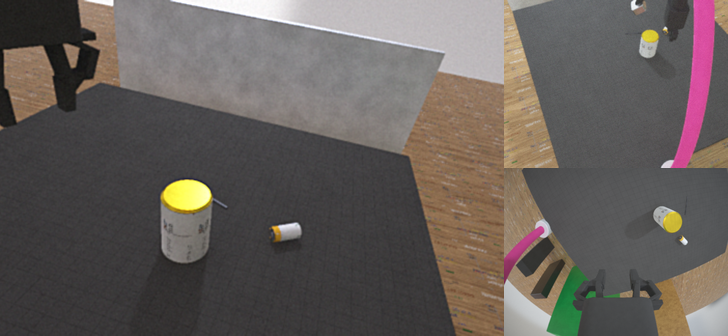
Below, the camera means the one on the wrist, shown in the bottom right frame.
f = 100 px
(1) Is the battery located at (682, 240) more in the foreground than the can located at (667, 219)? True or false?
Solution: False
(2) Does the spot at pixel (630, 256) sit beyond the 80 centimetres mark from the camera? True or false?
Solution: False
